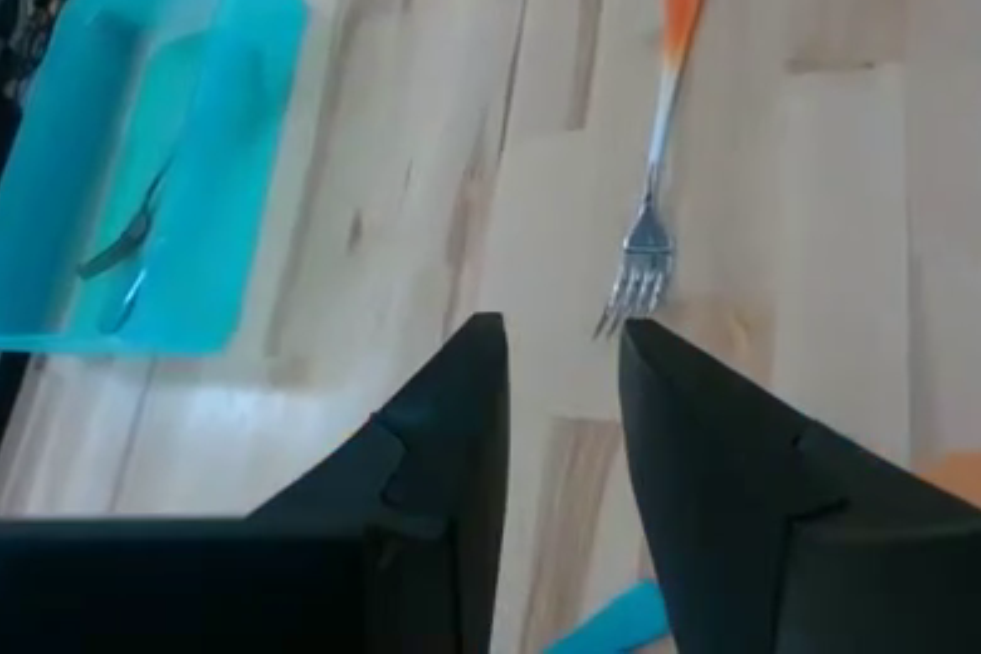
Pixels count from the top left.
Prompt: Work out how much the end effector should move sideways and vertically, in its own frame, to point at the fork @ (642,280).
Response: Right 5.0 centimetres, down 8.3 centimetres

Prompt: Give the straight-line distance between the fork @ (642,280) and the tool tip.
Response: Approximately 22.3 centimetres

